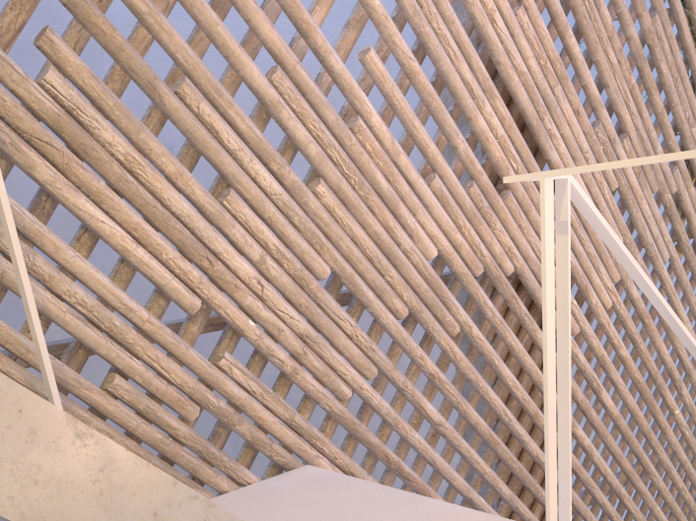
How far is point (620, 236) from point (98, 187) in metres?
1.60

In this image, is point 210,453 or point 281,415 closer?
point 210,453

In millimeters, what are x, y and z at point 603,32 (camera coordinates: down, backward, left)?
(-543, -2415, -657)

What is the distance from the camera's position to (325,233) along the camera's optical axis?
1.75 metres

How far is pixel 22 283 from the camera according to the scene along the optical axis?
128cm

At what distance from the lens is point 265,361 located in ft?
5.51

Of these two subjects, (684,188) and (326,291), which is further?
(684,188)

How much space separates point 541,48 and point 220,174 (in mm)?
984

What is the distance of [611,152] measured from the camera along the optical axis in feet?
8.06

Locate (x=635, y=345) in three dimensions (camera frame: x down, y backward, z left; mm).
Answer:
(246, -2618, -904)

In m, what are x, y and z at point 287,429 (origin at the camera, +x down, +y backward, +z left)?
(0.32, -1.63, 0.12)

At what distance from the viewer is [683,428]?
286 centimetres

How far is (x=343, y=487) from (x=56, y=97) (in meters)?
0.74

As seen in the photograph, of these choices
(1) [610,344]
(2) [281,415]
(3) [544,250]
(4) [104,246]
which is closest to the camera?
(3) [544,250]

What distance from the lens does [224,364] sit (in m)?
1.54

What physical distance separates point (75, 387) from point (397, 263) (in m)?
0.78

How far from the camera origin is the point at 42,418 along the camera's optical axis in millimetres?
744

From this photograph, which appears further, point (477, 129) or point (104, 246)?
point (104, 246)

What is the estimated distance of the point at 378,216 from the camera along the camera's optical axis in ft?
6.03

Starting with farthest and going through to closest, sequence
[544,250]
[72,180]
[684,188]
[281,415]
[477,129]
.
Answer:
[684,188] > [477,129] > [281,415] > [72,180] > [544,250]

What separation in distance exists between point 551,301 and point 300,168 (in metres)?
2.57

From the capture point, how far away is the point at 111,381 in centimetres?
139

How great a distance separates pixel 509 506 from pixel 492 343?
46 centimetres
